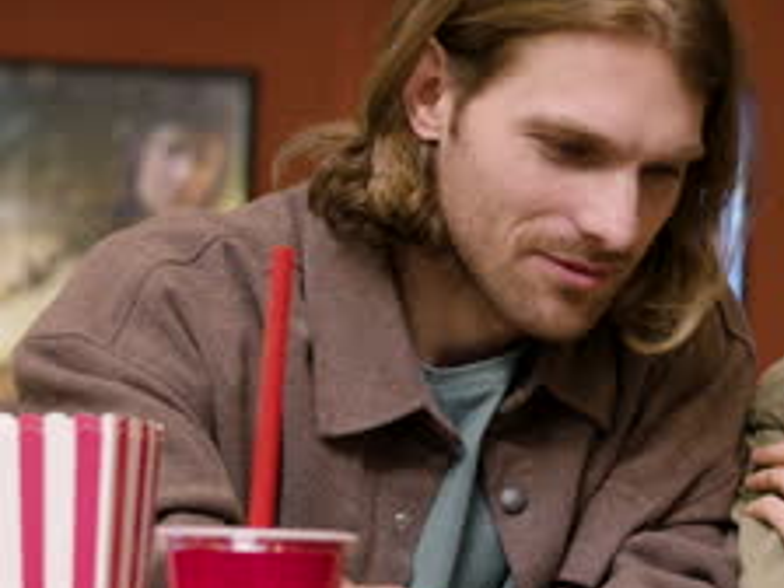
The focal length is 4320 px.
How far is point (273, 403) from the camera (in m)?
2.18
